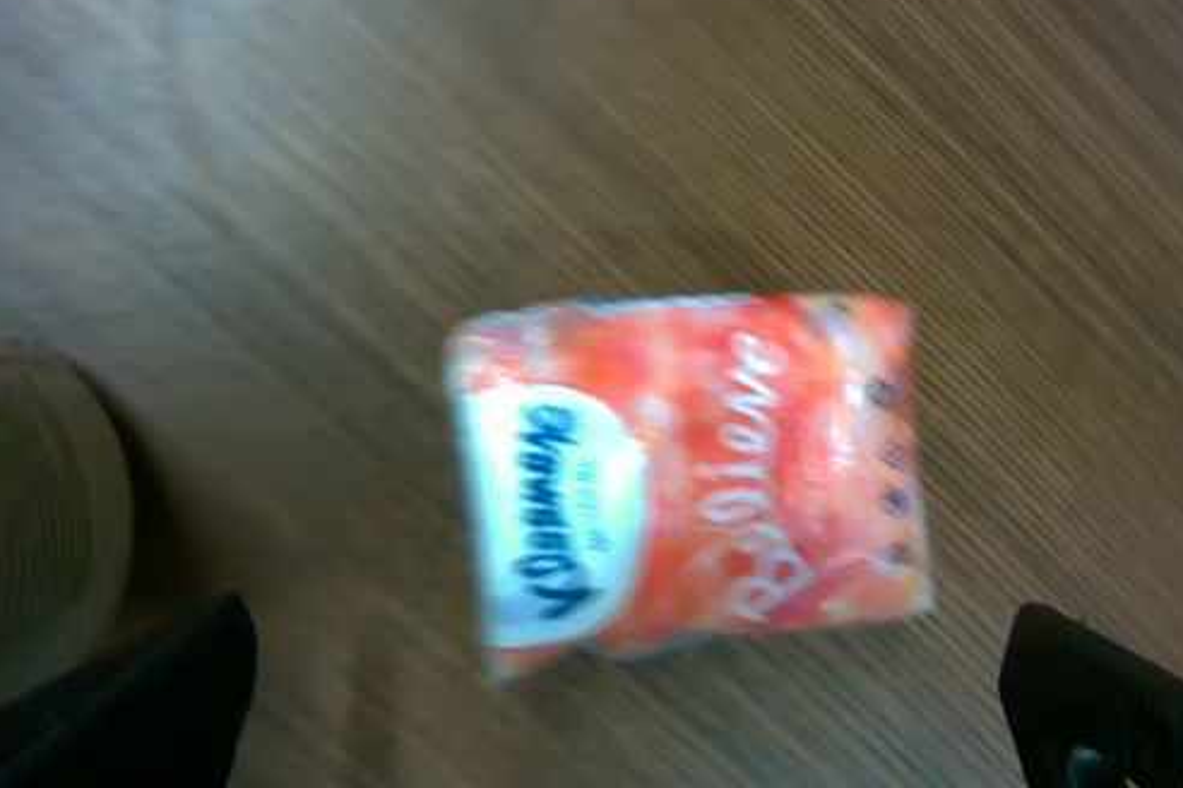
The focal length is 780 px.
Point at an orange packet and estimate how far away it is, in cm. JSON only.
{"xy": [684, 474], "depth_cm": 11.4}
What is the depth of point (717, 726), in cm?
14.3
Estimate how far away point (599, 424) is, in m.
0.11
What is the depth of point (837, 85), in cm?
15.9
